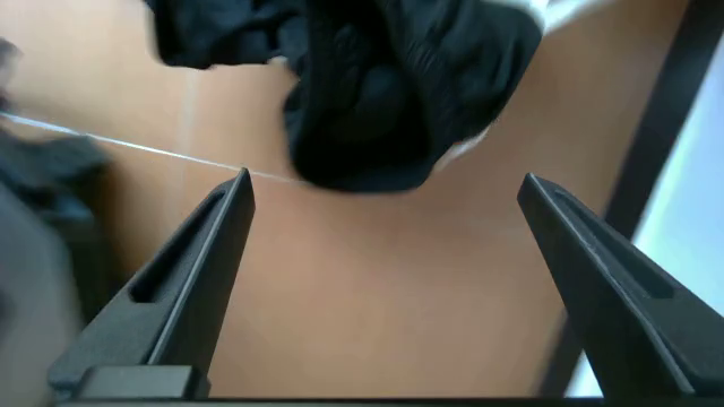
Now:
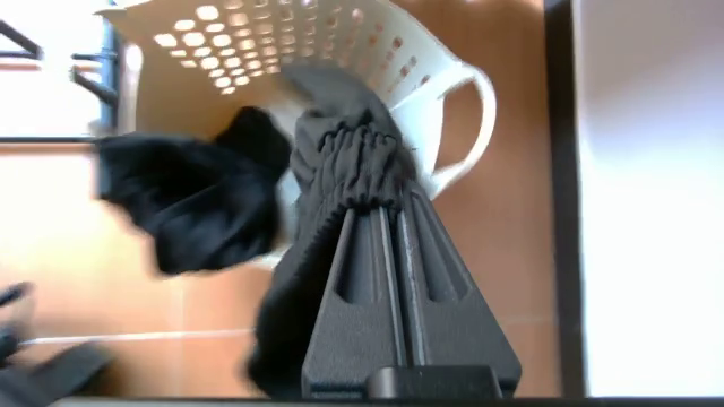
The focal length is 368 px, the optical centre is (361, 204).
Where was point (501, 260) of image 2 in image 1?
[551, 174]
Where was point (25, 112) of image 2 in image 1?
out of view
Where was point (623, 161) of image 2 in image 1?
out of view
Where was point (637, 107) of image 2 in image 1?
out of view
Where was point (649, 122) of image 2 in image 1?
out of view
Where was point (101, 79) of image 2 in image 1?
out of view
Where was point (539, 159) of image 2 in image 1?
[642, 69]
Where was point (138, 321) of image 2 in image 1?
[140, 130]
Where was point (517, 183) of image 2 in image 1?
[605, 91]
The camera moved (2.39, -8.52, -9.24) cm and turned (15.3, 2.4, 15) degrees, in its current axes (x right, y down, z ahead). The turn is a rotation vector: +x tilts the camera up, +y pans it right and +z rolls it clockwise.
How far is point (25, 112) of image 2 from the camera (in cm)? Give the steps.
In image 1: out of view, so can't triangulate
Estimated depth ≈ 69.9 cm
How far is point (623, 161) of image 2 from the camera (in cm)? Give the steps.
In image 1: out of view, so can't triangulate
Estimated depth ≈ 71.8 cm
